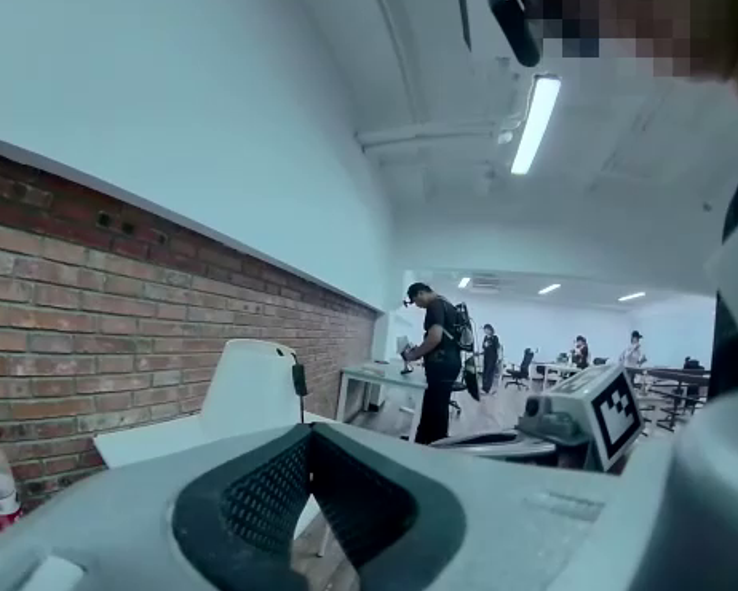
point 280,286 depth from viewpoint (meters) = 1.2
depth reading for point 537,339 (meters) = 5.7
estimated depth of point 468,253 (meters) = 3.3
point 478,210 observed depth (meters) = 3.3
